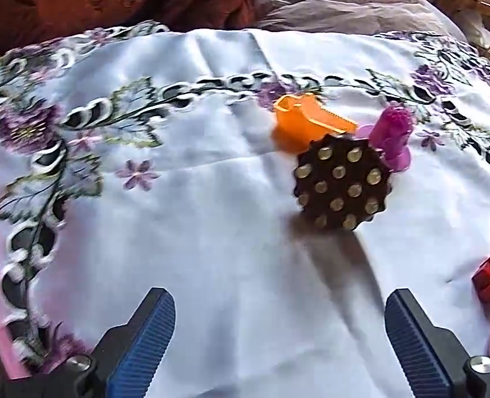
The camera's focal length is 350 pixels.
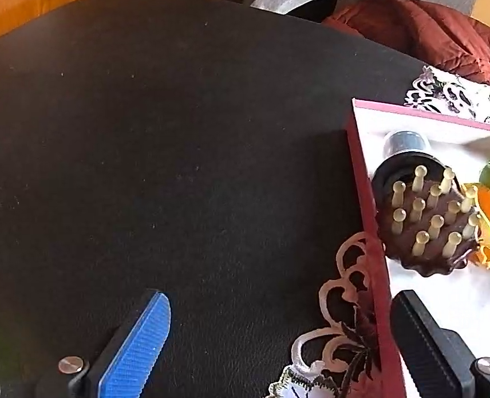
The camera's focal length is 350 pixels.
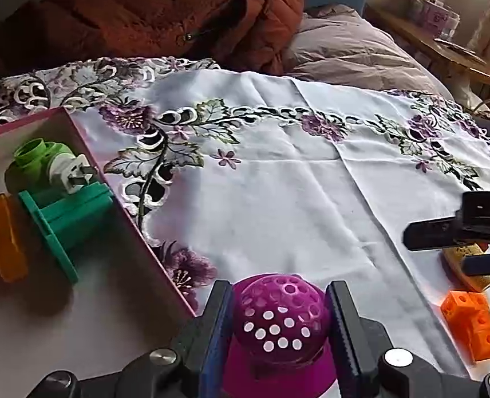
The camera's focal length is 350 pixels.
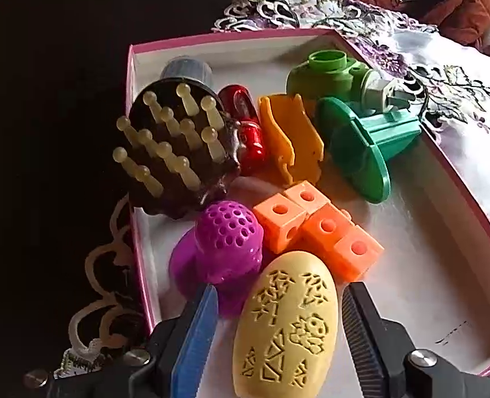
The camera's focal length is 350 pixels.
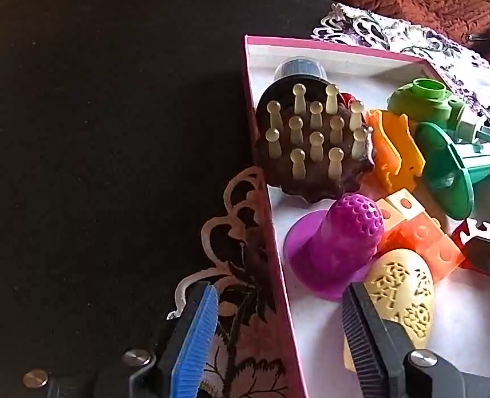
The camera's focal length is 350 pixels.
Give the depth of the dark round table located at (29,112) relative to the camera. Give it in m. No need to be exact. 0.24 metres
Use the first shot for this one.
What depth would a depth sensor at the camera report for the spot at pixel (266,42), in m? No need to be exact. 0.37 metres
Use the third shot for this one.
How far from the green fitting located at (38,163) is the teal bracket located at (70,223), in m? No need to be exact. 0.05 metres
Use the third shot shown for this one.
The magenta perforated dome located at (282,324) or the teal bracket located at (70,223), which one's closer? the magenta perforated dome
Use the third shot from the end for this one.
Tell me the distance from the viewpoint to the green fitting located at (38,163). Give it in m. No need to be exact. 0.22 metres
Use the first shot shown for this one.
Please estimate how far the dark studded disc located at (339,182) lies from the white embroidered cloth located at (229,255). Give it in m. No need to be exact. 0.08 metres
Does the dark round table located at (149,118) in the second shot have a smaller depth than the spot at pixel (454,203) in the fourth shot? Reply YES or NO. NO
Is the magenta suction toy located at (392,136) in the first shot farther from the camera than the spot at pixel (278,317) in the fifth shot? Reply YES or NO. YES
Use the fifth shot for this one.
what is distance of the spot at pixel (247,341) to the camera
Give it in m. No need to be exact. 0.16 metres
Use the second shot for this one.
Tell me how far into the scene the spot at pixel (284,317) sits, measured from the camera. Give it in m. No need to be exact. 0.19 metres
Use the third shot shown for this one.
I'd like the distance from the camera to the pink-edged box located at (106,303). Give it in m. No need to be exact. 0.21 metres
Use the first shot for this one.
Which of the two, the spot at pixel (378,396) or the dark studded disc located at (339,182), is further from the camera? the dark studded disc located at (339,182)
